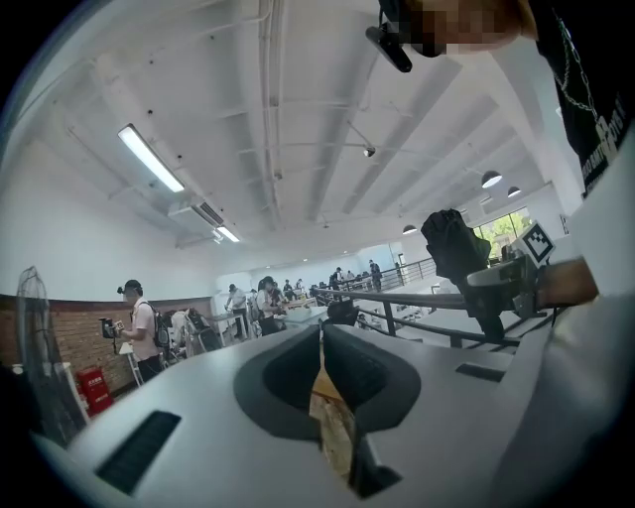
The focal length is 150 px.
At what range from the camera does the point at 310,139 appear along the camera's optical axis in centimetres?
208.7

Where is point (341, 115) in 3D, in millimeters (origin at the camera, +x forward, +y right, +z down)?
(1755, 347, -2057)

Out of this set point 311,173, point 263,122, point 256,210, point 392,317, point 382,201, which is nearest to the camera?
point 392,317

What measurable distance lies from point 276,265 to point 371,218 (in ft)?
13.22

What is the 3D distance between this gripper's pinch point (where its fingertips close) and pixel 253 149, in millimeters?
2256

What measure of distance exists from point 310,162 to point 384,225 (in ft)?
13.84

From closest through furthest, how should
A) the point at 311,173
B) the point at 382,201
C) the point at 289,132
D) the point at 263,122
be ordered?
1. the point at 263,122
2. the point at 289,132
3. the point at 311,173
4. the point at 382,201

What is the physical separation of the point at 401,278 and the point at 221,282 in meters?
6.91

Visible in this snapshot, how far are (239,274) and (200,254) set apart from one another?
1.48m

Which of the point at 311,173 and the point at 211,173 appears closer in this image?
the point at 211,173

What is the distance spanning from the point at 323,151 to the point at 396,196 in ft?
10.59

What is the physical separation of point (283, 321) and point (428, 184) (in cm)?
574.1

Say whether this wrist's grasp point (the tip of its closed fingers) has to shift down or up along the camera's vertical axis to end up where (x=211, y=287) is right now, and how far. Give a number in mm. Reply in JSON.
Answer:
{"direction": "down", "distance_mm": 1121}

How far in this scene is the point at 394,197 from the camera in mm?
4577

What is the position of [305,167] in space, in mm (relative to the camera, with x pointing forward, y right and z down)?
(2708, -264, -1697)

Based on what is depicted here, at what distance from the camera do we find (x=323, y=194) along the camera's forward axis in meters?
3.71

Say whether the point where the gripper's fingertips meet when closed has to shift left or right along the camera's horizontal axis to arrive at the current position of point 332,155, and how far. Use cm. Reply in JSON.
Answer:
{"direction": "right", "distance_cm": 26.5}

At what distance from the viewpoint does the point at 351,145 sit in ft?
5.75

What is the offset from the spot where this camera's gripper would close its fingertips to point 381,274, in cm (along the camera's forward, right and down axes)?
(554.9, 249.1, 78.8)

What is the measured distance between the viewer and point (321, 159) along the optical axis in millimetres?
2620

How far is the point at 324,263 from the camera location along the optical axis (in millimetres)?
5537

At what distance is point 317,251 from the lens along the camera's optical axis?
5.28 metres

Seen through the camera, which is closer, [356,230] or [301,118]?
[301,118]

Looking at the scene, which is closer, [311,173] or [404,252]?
[311,173]

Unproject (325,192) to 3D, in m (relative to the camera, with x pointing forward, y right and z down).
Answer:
(3.750, 0.193, -1.576)

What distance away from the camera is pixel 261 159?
2.06m

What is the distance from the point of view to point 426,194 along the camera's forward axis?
4.79 meters
